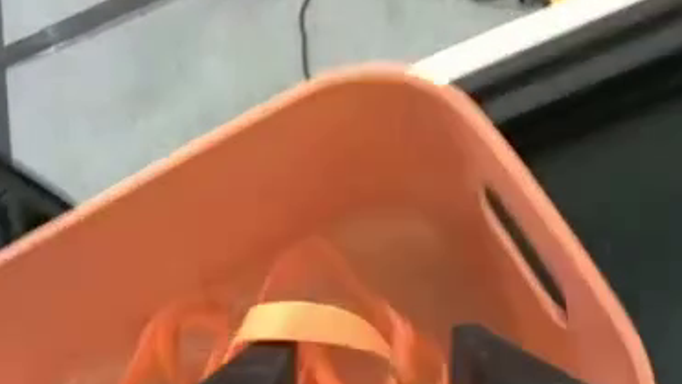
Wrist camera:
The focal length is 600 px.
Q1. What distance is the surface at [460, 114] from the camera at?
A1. Around 12.6cm.

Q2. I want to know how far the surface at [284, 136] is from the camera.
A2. Around 14.3cm.

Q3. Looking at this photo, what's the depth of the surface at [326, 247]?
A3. Around 17.1cm.

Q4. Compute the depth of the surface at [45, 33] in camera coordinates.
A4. Around 150.7cm.

